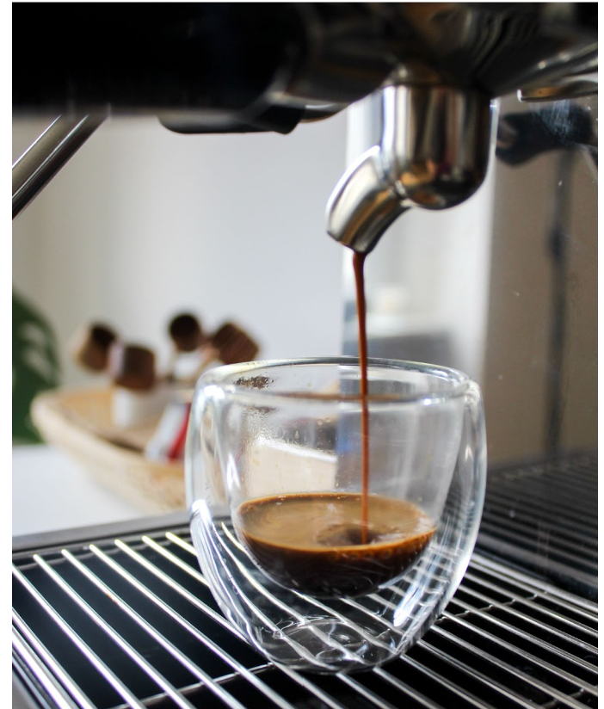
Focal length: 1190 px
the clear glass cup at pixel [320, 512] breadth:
6.6 centimetres
